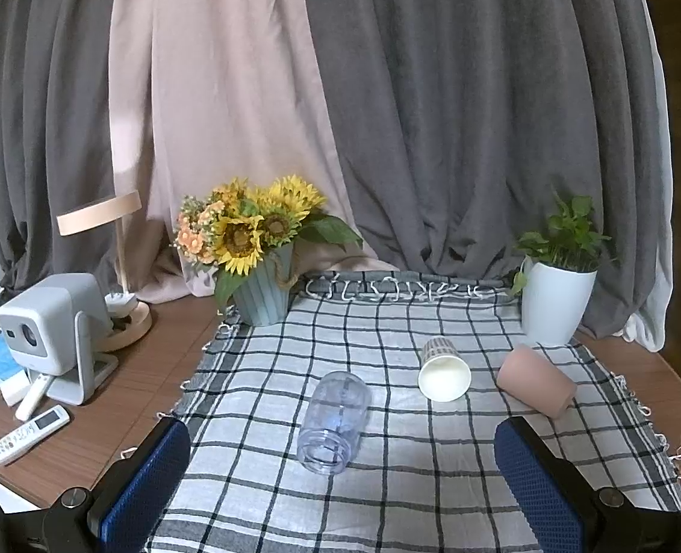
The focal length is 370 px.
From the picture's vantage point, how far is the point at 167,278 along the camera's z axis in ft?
2.780

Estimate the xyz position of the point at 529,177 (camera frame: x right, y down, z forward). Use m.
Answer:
(0.371, -0.203, 0.647)

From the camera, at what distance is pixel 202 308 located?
0.782m

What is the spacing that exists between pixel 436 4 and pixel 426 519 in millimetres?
791

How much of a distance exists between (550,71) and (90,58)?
0.966 metres

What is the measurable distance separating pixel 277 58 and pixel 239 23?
119 millimetres

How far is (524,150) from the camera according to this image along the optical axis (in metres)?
0.635

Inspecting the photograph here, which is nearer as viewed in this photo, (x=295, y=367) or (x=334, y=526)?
(x=334, y=526)

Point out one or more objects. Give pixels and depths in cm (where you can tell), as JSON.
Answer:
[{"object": "white paper cup", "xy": [444, 373], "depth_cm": 46.9}, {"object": "white plant pot", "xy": [557, 298], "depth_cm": 54.6}, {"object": "checked tablecloth", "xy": [407, 484], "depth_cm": 35.2}, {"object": "sunflower vase", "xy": [262, 295], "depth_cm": 66.1}, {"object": "pink cup", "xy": [536, 380], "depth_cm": 43.0}, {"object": "clear plastic cup", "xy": [335, 422]}]

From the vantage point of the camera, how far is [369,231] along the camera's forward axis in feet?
2.655

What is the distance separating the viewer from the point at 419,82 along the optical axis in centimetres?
59.5

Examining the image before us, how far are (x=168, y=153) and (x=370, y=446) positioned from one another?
2.156 feet

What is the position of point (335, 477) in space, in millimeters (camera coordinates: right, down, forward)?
(-5, 222, 366)

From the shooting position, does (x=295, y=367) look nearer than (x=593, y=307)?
Yes

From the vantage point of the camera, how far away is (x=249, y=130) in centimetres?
68.9

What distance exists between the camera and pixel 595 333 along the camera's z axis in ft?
1.984

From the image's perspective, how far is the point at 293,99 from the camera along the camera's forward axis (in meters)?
0.640
